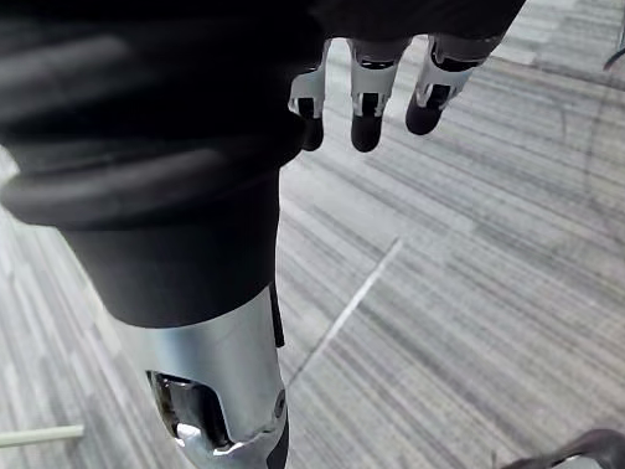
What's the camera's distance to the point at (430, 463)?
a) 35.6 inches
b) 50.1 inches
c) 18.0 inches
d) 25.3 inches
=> c)
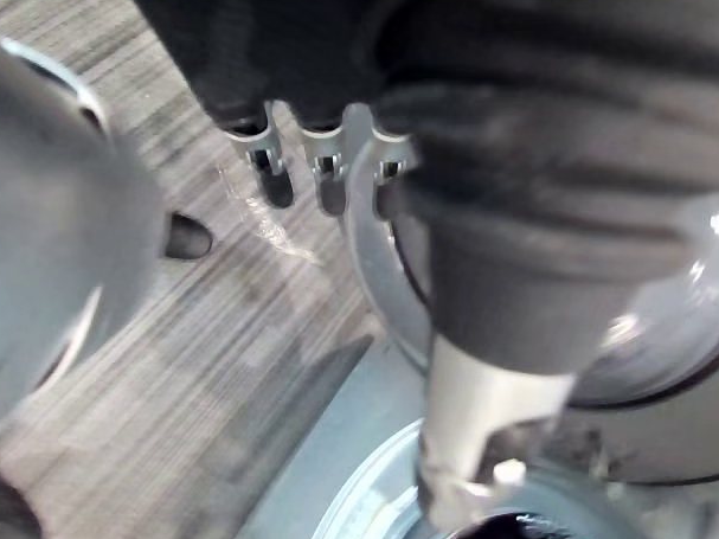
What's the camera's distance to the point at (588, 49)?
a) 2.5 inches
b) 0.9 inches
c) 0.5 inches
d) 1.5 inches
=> a)
